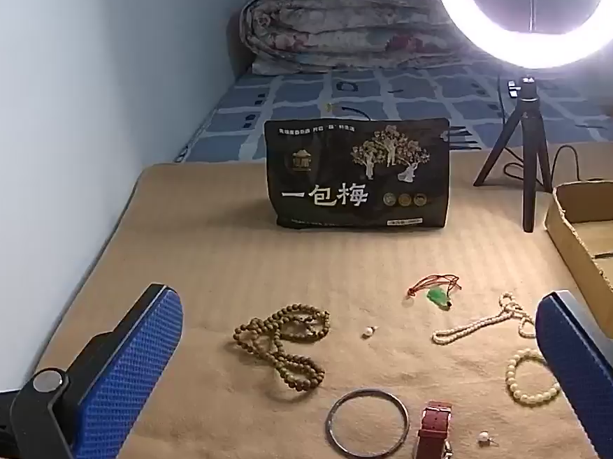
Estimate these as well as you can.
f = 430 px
The physical length of the black pouch at (331, 171) comes to roughly 0.233 m.
The z-distance from the camera to the black pouch at (331, 171) is 0.550 m.
Edge to edge, the black pouch at (331, 171) spans 0.141 m.
From the lens, the red-strapped watch at (432, 448) is about 0.258 m away.
